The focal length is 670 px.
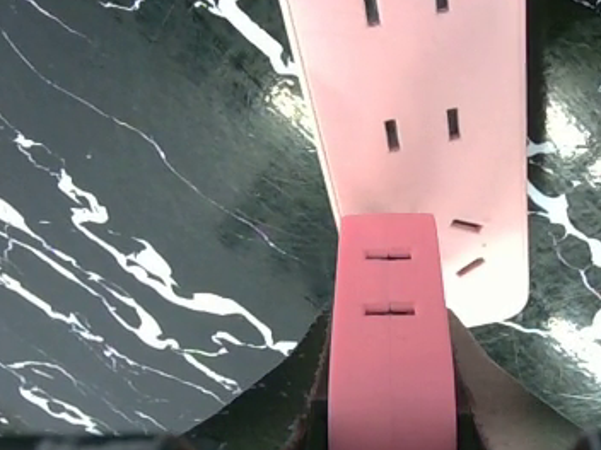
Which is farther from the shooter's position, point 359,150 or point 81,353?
point 81,353

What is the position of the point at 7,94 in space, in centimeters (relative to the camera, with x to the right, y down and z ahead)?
(-9.1, -4.1, 22.5)

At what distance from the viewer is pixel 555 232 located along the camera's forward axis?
0.181 meters

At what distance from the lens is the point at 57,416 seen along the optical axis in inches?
15.60

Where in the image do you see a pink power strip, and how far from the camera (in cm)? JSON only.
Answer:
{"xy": [393, 40], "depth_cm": 11.8}

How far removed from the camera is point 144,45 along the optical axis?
190 mm

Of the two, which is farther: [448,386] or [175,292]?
[175,292]

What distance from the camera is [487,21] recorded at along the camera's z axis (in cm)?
11.7

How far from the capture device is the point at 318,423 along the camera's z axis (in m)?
0.094

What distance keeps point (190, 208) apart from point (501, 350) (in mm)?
116

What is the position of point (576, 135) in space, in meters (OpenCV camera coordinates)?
(0.068, -0.022, 0.158)

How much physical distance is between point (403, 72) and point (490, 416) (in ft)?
0.217

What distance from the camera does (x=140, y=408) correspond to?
0.352m

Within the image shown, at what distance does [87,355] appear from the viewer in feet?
1.085

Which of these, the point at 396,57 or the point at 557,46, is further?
the point at 557,46

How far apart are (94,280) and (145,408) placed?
3.81 inches

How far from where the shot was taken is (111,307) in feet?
0.962

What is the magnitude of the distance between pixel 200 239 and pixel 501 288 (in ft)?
0.388
